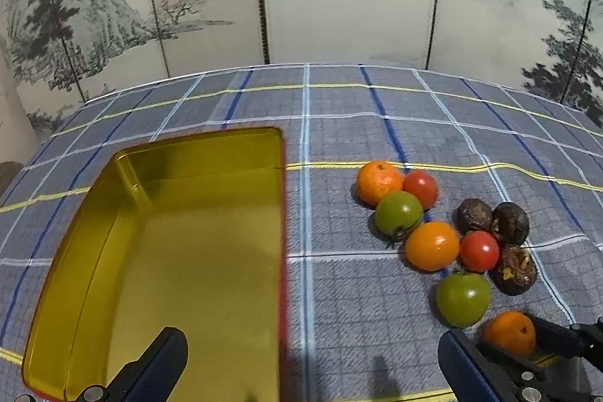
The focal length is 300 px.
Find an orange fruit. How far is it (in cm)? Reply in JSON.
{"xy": [433, 244], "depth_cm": 19.1}
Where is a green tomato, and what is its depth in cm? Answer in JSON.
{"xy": [462, 296], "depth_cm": 16.4}
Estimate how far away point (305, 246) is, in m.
0.226
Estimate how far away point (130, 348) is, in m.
0.172
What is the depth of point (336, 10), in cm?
64.6
